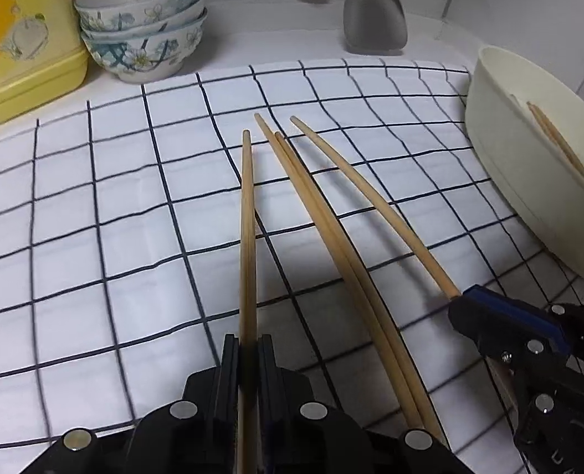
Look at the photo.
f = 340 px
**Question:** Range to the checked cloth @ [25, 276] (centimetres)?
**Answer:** Somewhere near 15.2 cm.

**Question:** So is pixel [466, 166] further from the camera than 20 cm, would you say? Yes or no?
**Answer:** Yes

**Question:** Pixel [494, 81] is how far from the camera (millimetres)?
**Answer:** Close to 219 mm.

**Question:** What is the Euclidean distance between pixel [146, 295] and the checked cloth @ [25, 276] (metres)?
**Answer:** ~0.081 m

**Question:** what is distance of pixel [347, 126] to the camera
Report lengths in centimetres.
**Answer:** About 26.6 cm from the camera.

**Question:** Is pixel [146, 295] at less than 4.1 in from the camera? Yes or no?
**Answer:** No

